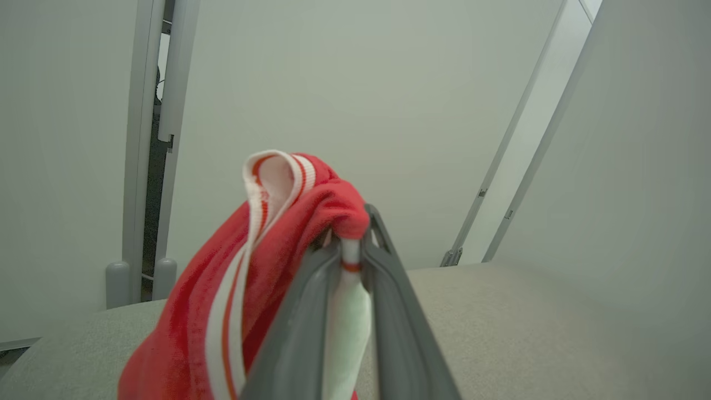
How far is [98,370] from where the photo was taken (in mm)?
236

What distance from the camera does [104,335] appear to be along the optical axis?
27.7 centimetres

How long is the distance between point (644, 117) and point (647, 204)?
8.47 inches

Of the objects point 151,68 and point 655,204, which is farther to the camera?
point 655,204

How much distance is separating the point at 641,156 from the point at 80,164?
3.816ft

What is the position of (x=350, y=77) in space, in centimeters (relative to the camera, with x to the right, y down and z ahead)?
(-0.6, -26.1, 58.5)

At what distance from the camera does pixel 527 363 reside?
15.10 inches

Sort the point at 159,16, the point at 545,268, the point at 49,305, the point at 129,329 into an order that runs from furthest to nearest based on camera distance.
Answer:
the point at 545,268, the point at 49,305, the point at 159,16, the point at 129,329

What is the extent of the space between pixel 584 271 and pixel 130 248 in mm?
1094

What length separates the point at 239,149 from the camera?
0.529 meters

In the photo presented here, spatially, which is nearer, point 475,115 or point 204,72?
point 204,72

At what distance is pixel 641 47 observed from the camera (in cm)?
63.6

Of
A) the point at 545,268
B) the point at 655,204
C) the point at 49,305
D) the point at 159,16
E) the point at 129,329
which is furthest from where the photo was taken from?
the point at 545,268

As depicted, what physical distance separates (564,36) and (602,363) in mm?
883

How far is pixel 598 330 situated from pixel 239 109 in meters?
0.836

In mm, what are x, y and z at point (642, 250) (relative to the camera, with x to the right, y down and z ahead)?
(709, 127, 632)

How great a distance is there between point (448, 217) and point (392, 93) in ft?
1.882

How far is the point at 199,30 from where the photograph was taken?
41.9cm

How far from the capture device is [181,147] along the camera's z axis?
47.6cm

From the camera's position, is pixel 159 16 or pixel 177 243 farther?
pixel 177 243

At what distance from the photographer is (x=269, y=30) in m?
0.468

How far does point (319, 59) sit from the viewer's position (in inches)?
21.07

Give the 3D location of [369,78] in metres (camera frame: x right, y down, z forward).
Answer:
(0.036, -0.269, 0.609)
